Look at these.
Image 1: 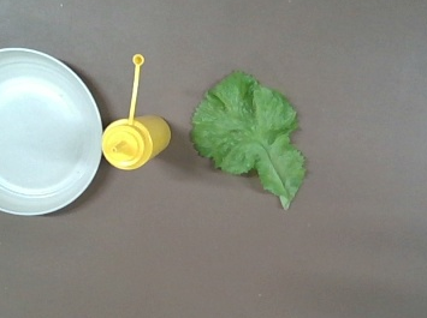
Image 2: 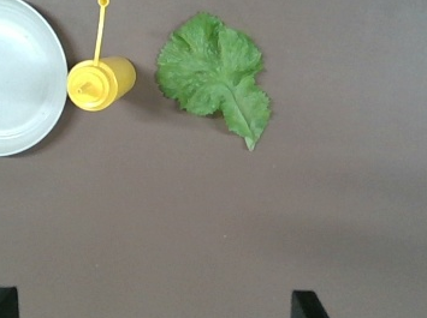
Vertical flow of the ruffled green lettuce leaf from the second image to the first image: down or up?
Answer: down
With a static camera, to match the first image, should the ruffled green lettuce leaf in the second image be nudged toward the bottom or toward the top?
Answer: toward the bottom
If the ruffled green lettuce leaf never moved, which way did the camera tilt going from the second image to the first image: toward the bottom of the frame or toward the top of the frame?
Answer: toward the top of the frame
